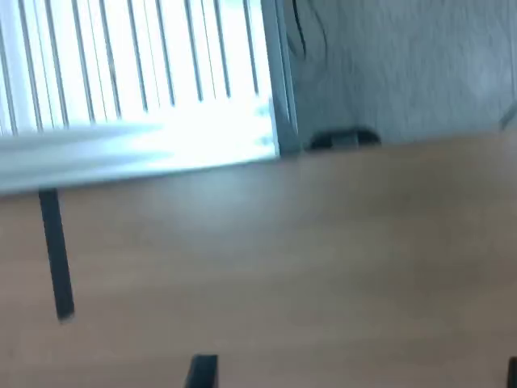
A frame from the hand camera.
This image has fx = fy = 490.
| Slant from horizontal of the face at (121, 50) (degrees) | 2 |
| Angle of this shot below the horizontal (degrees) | 83 |
